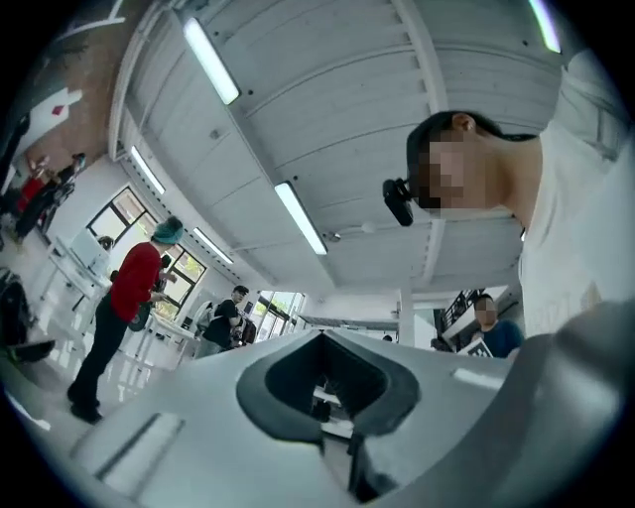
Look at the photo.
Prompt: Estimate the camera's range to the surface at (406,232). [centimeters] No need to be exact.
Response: 199 centimeters

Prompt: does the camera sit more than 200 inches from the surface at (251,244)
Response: nope

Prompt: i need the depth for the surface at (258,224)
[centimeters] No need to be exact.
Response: 262 centimeters

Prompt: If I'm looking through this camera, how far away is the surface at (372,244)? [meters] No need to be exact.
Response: 2.33 meters

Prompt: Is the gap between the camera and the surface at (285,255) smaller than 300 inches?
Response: yep

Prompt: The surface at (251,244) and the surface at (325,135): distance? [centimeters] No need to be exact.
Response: 260 centimeters

